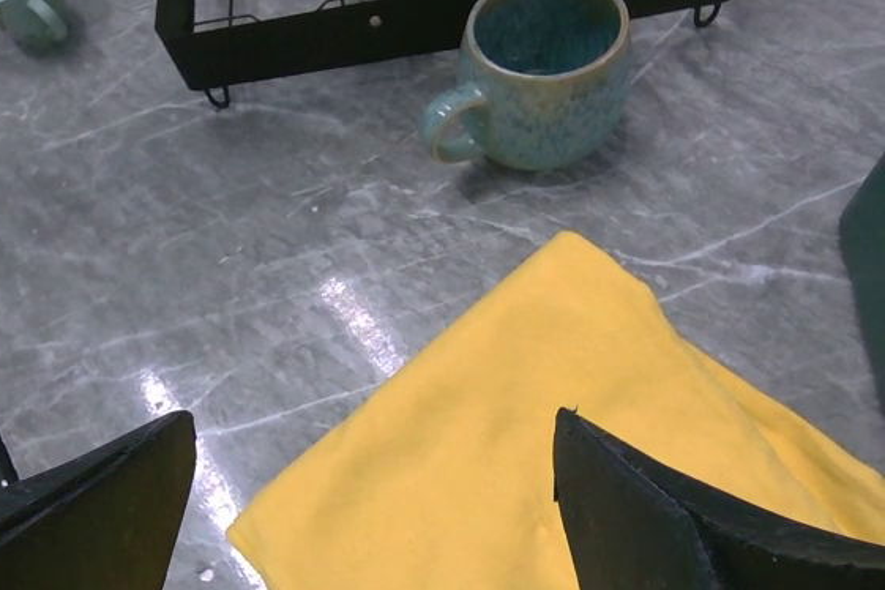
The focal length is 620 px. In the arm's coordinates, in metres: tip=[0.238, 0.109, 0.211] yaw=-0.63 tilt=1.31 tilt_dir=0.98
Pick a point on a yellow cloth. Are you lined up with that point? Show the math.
Yellow cloth: pixel (409, 551)
Spot straight below the gripper: (434, 535)
Error right in the picture ≈ -0.012 m
Error up in the picture ≈ -0.007 m
Picture right, in the arm's axes = (cos(yaw), sin(yaw)) = (cos(-0.63), sin(-0.63)) = (0.808, -0.589)
Picture up, in the arm's axes = (-sin(yaw), cos(yaw)) = (0.589, 0.808)
Move = error right × picture right + error up × picture up = -0.012 × (0.808, -0.589) + (-0.007) × (0.589, 0.808) = (-0.014, 0.001) m
New position = tip + move = (0.238, 0.109) + (-0.014, 0.001) = (0.224, 0.110) m
Length of the move = √((-0.014)² + 0.001²) = 0.014 m
Lined up (within 0.02 m)? 0.014 < 0.02, so yes
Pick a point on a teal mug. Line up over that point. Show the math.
Teal mug: pixel (535, 101)
Spot straight below the gripper: (434, 535)
Error right in the picture ≈ 0.067 m
Error up in the picture ≈ 0.229 m
Picture right, in the arm's axes = (cos(yaw), sin(yaw)) = (cos(-0.63), sin(-0.63)) = (0.808, -0.589)
Picture up, in the arm's axes = (-sin(yaw), cos(yaw)) = (0.589, 0.808)
Move = error right × picture right + error up × picture up = 0.067 × (0.808, -0.589) + 0.229 × (0.589, 0.808) = (0.189, 0.146) m
New position = tip + move = (0.238, 0.109) + (0.189, 0.146) = (0.427, 0.255) m
Length of the move = √(0.189² + 0.146²) = 0.239 m
Lined up already (within 0.02 m)? 0.239 ≥ 0.02, so no
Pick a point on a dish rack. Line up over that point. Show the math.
Dish rack: pixel (231, 29)
Spot straight below the gripper: (434, 535)
Error right in the picture ≈ -0.125 m
Error up in the picture ≈ 0.323 m
Picture right, in the arm's axes = (cos(yaw), sin(yaw)) = (cos(-0.63), sin(-0.63)) = (0.808, -0.589)
Picture up, in the arm's axes = (-sin(yaw), cos(yaw)) = (0.589, 0.808)
Move = error right × picture right + error up × picture up = -0.125 × (0.808, -0.589) + 0.323 × (0.589, 0.808) = (0.089, 0.335) m
New position = tip + move = (0.238, 0.109) + (0.089, 0.335) = (0.327, 0.444) m
Length of the move = √(0.089² + 0.335²) = 0.347 m
Lined up already (within 0.02 m)? 0.347 ≥ 0.02, so no
